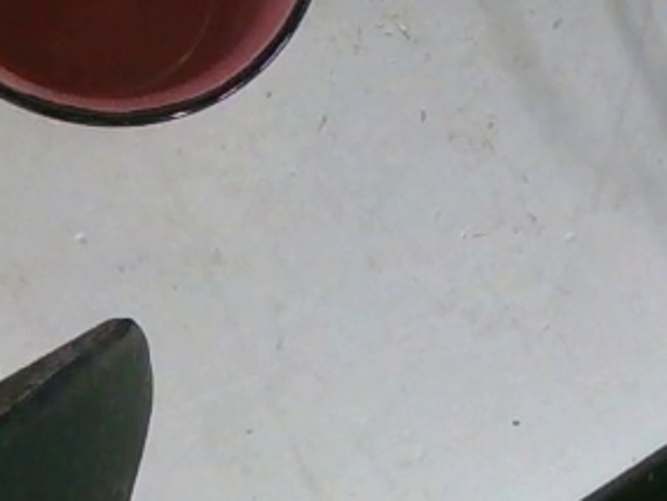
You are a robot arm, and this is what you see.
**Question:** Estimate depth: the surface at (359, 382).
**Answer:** 13.7 in.

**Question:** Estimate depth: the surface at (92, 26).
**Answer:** 12.2 in.

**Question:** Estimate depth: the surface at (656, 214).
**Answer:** 14.6 in.

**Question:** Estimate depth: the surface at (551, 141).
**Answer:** 14.0 in.

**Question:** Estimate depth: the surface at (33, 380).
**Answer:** 4.9 in.

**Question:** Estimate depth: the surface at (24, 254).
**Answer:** 12.4 in.

